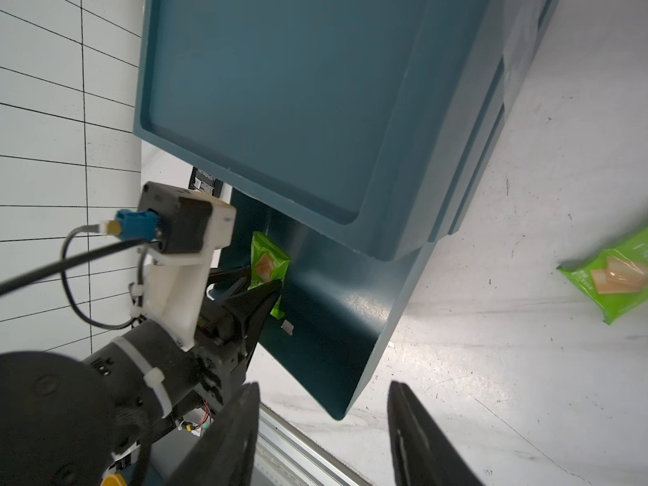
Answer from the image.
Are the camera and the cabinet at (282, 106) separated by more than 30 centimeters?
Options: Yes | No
No
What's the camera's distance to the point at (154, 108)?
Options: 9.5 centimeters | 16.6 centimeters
16.6 centimeters
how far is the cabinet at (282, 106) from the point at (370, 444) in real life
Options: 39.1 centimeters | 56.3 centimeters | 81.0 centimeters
39.1 centimeters
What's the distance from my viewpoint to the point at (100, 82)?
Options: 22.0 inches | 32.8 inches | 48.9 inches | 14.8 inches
22.0 inches
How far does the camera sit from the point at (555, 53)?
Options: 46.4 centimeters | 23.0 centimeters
23.0 centimeters
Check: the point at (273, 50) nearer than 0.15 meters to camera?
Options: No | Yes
Yes
